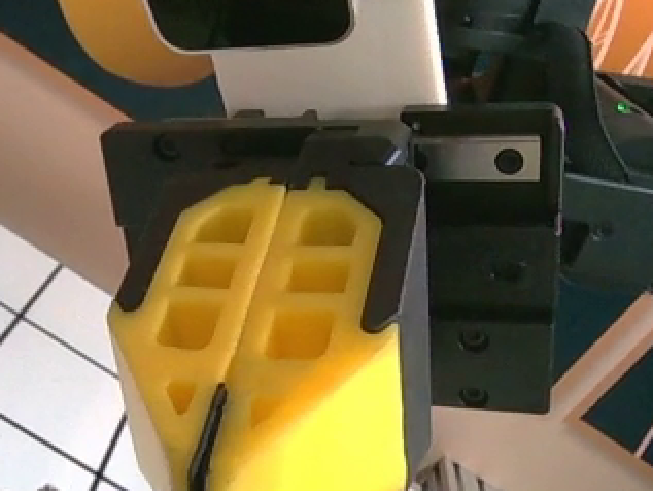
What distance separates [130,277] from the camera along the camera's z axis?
147 mm

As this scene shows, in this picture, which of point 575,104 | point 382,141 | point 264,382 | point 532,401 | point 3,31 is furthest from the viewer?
point 3,31

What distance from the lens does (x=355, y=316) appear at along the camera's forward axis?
5.21 inches

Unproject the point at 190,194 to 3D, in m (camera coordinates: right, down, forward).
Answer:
(-0.027, -0.010, 0.162)

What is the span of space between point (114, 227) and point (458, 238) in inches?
23.59

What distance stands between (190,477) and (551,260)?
0.321ft

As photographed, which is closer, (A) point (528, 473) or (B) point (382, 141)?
(B) point (382, 141)

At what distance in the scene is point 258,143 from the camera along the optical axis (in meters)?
0.178

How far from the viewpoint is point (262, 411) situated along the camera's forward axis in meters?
0.122

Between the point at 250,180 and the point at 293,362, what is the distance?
0.161 feet

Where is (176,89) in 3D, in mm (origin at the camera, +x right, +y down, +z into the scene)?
(-129, -133, 692)

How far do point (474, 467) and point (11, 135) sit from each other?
0.545 m

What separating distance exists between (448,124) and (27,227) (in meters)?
0.634

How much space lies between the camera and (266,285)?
0.140m

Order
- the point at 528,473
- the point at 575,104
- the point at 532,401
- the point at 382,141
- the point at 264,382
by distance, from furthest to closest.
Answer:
the point at 528,473
the point at 575,104
the point at 532,401
the point at 382,141
the point at 264,382

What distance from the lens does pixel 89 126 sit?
0.704m

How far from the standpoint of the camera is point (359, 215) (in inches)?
5.87

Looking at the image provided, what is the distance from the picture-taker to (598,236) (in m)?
0.254

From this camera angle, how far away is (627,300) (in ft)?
2.458

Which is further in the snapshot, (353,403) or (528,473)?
(528,473)

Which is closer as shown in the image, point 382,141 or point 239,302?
point 239,302

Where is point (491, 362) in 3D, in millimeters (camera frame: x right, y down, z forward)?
(37, 26, 188)

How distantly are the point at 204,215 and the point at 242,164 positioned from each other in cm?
2.2
